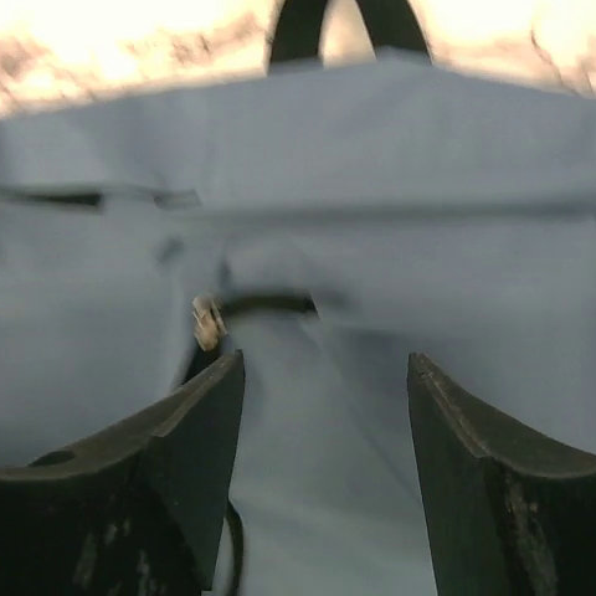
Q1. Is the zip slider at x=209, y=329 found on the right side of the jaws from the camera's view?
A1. no

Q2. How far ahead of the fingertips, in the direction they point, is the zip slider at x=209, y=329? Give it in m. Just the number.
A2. 0.051

